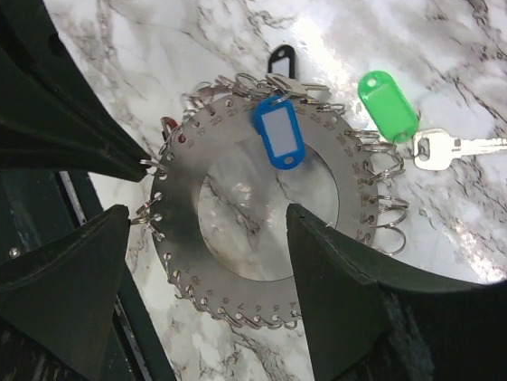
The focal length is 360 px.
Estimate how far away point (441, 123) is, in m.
0.213
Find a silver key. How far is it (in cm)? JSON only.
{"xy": [444, 147], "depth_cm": 21.2}
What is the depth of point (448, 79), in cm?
21.3
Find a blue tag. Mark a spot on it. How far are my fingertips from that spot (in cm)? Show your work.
Where the fingertips would meet: pixel (205, 212), depth: about 14.9 cm
Blue tag: pixel (275, 119), depth: about 19.7 cm
Ahead = object depth - fingertip depth = 19.7 - 14.9 = 4.8 cm
Right of the fingertips: about 3.7 cm
Down from the fingertips: about -4.6 cm
Total distance = sqrt(ahead^2 + right^2 + down^2) = sqrt(4.8^2 + 3.7^2 + (-4.6)^2) = 7.6 cm
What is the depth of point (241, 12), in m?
0.272
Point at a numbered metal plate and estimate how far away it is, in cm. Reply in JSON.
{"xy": [222, 125], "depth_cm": 19.9}
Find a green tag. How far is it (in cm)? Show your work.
Position in the image: (395, 119)
Opposite edges: (367, 73), (407, 139)
Size in pixels = sqrt((407 - 367)^2 + (139 - 73)^2) = 77 px
Physical size: about 4.9 cm
Depth = focal length * physical size / size in pixels = 360 * 4.9 / 77 = 22.9 cm
